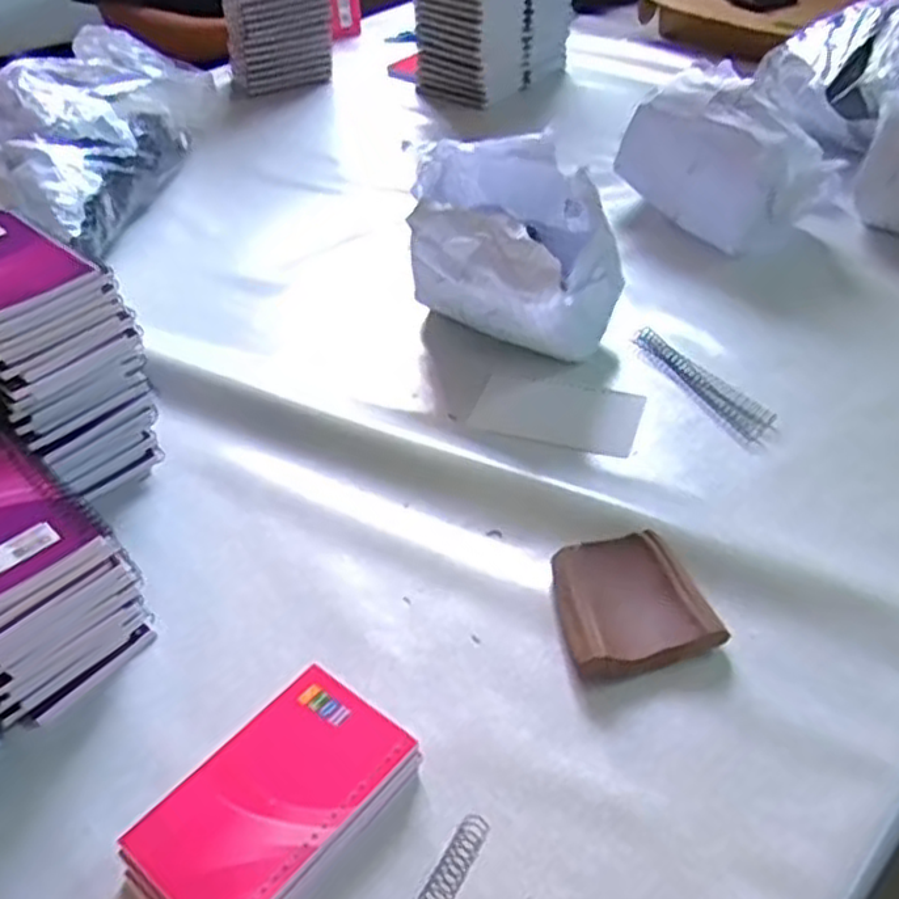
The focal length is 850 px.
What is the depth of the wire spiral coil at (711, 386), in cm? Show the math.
Endpoints: (641, 327), (766, 434)
Physical size ≈ 13.2 cm
Apparent size = √((766 − 641)² + (434 − 327)²) = 165 px
Depth = focal length × physical size ÷ apparent size = 850 × 13.2 ÷ 165 = 68.0 cm
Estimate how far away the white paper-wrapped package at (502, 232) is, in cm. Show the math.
Endpoints: (547, 131), (548, 356)
Physical size ≈ 19.3 cm
Apparent size = √((548 − 547)² + (356 − 131)²) = 225 px
Depth = focal length × physical size ÷ apparent size = 850 × 19.3 ÷ 225 = 72.9 cm
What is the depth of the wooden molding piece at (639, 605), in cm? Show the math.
Endpoints: (564, 645), (709, 604)
Physical size ≈ 9.1 cm
Apparent size = √((709 − 564)² + (645 − 604)²) = 151 px
Depth = focal length × physical size ÷ apparent size = 850 × 9.1 ÷ 151 = 51.2 cm
